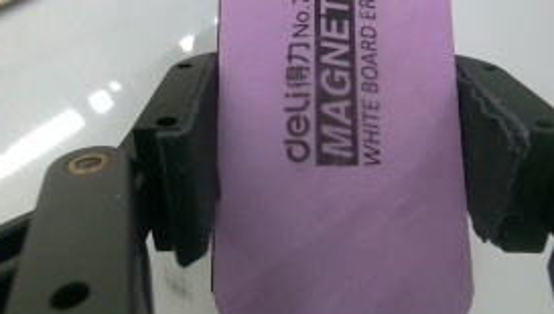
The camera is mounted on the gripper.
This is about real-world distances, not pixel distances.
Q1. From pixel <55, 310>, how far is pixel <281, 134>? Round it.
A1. 6 centimetres

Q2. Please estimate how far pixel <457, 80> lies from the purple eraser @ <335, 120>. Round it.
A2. 3 centimetres

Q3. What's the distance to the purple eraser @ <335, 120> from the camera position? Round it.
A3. 10 centimetres

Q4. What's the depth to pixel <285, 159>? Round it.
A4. 10 centimetres

